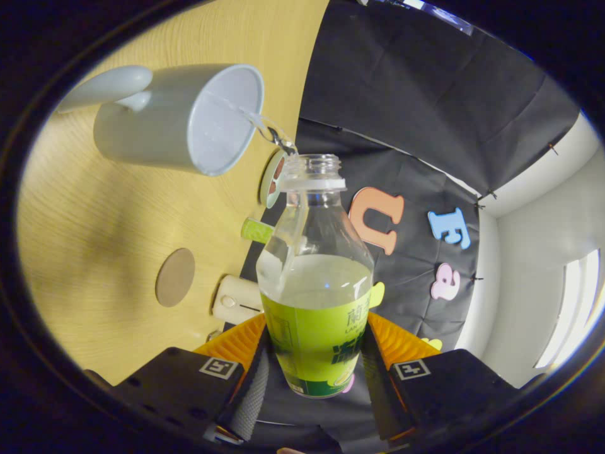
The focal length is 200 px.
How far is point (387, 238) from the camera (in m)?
0.936
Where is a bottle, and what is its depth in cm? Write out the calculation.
Location: (316, 262)
Edges: (257, 276), (372, 276)
Apparent span = 372 - 257 = 115 px
True span ~ 6.0 cm
Depth = focal length * true span / apparent span = 200 * 6.0 / 115 = 10.4 cm
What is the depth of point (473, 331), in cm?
98.1
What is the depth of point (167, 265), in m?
0.244
